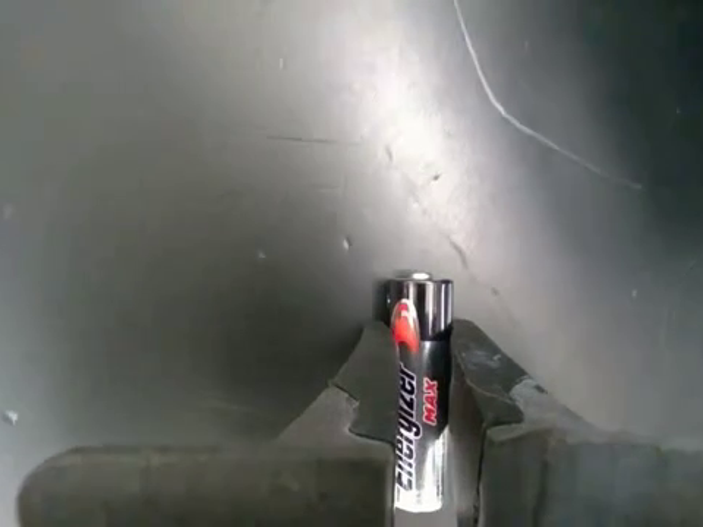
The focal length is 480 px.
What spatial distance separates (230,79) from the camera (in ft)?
0.315

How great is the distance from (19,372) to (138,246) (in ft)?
0.110

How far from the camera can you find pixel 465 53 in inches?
4.05

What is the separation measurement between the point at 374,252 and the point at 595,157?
54 mm

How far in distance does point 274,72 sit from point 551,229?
0.069 meters

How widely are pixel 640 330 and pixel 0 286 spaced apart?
0.449 ft

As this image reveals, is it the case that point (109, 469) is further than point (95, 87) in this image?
No

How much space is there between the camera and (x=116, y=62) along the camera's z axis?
9.3cm

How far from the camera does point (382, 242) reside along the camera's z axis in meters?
0.101

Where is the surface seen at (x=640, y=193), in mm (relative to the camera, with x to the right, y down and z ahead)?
(65, -16, 106)

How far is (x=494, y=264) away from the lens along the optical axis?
10.5 centimetres

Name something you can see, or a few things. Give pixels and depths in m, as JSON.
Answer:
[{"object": "silvery battery", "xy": [418, 330], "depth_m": 0.092}]

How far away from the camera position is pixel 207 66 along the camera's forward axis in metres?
0.095

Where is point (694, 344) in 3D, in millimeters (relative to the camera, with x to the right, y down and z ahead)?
(80, 19, 108)

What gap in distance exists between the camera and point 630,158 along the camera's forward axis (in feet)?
0.346

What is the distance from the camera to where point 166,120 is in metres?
0.095

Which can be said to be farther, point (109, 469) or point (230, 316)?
point (230, 316)

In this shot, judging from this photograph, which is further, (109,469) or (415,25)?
(415,25)
